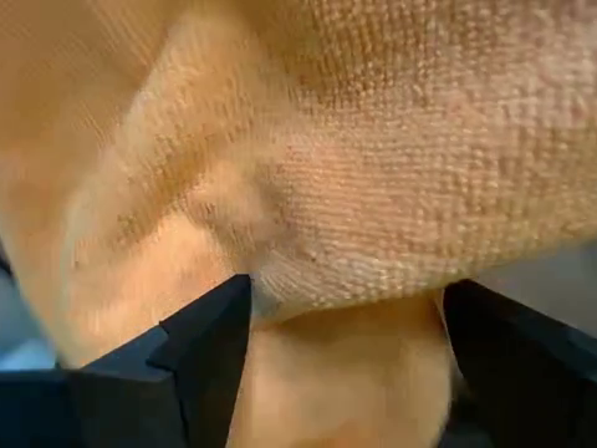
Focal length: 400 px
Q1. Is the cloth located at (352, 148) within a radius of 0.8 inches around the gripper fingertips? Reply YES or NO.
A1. NO

